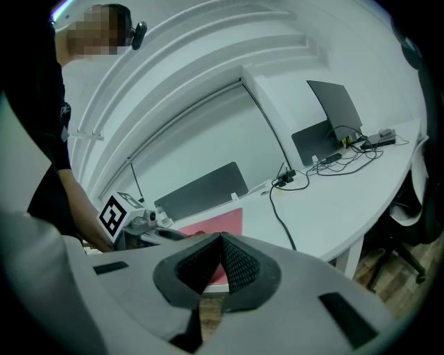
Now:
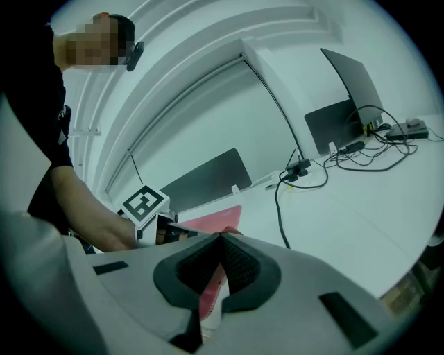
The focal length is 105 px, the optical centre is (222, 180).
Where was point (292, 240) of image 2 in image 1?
[284, 222]
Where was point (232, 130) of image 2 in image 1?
[230, 145]
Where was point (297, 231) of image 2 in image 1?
[287, 216]
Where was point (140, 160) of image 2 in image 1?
[140, 169]
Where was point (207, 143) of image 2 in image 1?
[207, 157]
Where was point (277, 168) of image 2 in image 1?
[269, 177]
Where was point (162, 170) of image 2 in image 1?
[162, 180]
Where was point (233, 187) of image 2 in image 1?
[232, 195]
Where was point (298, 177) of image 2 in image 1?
[286, 183]
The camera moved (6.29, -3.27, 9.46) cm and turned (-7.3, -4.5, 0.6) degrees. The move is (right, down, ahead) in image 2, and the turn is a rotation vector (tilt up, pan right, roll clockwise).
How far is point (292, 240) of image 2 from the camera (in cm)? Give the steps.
Same point in image 1: (284, 222)
Lens distortion: too large to triangulate
Depth ≈ 16.1 cm
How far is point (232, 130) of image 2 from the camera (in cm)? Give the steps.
Same point in image 1: (230, 145)
Lens distortion: small
With the camera's turn undone = (230, 145) rotated by (7.3, 4.5, -0.6) degrees = (239, 129)
Shift in x = 239 - 232 = 7 px, too small to triangulate
Depth ≈ 80.3 cm
